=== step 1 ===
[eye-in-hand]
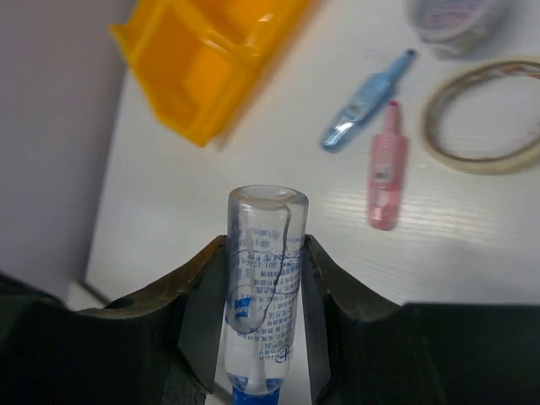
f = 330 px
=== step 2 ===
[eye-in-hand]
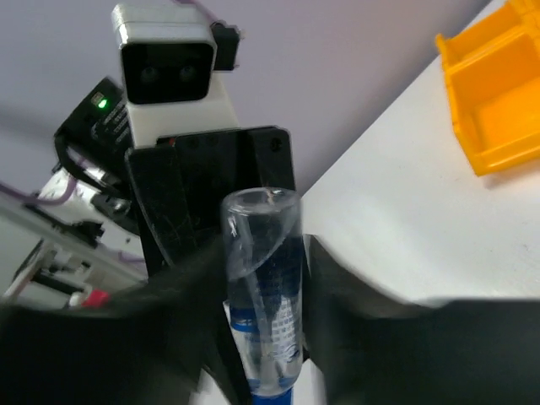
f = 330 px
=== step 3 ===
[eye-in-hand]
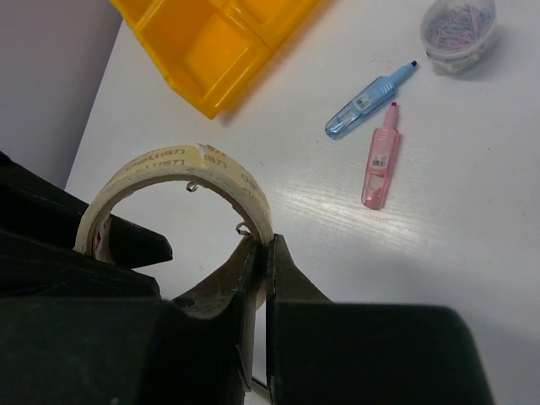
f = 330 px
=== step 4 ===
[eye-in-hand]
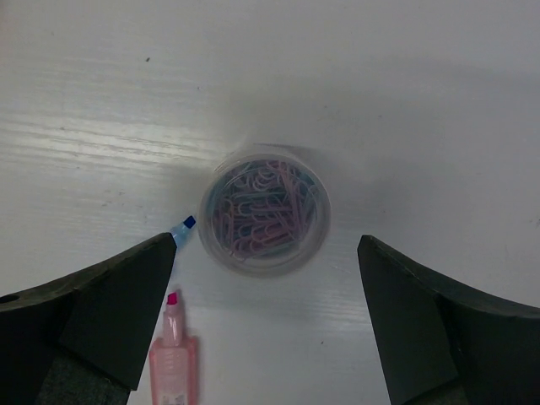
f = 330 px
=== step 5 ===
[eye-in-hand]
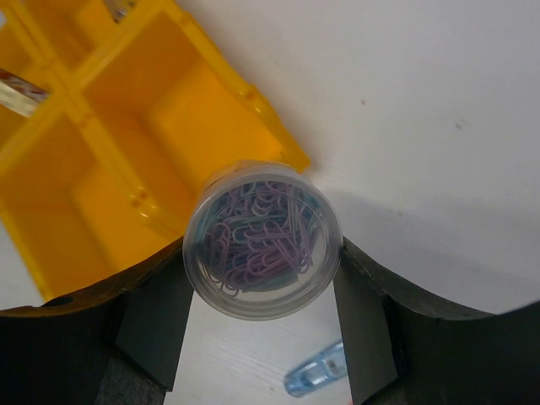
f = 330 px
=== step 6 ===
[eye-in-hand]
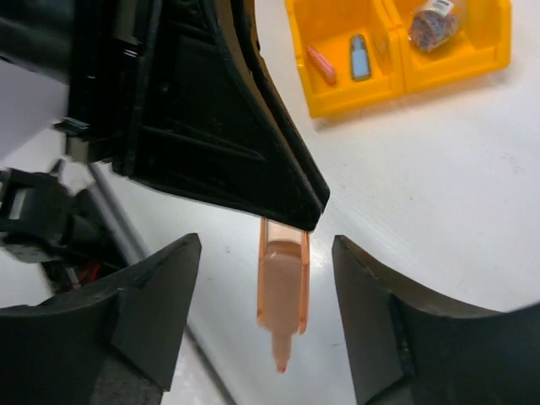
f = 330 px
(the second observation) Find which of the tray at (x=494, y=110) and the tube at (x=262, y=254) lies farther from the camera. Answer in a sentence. For the tray at (x=494, y=110) versus the tube at (x=262, y=254), the deeper object is the tray.
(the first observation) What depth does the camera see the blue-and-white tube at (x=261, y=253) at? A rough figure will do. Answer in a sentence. The z-distance from the camera to the blue-and-white tube at (x=261, y=253) is 5 in.
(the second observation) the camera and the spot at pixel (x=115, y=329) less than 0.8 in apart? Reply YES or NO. NO
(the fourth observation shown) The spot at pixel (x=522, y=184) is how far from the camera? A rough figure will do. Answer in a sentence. The spot at pixel (x=522, y=184) appears at a camera distance of 8 in.
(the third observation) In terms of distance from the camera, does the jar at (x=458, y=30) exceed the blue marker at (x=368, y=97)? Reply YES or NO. NO
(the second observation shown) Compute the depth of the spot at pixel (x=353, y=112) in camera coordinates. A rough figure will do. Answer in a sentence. The distance from the camera to the spot at pixel (x=353, y=112) is 30 in.
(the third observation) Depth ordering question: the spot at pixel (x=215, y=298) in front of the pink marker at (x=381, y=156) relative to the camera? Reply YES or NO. YES
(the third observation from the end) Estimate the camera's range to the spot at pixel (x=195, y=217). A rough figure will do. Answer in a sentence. The range from the camera to the spot at pixel (x=195, y=217) is 7 in.
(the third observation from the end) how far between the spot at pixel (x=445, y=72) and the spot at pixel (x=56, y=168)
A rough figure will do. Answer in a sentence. Between the spot at pixel (x=445, y=72) and the spot at pixel (x=56, y=168), the distance is 9 in.
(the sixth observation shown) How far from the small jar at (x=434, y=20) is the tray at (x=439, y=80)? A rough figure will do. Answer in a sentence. The direct distance between the tray at (x=439, y=80) and the small jar at (x=434, y=20) works out to 3 in.
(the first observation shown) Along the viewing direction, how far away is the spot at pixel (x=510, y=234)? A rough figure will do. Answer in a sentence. From the lens, the spot at pixel (x=510, y=234) is about 9 in away.
